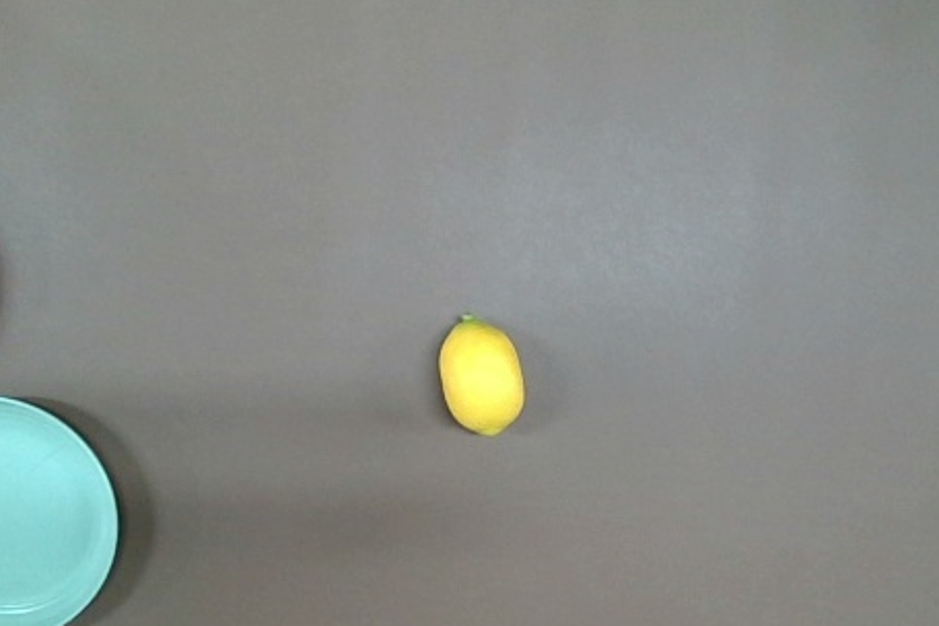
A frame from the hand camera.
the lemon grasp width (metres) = 0.058
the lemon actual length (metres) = 0.090
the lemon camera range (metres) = 0.580
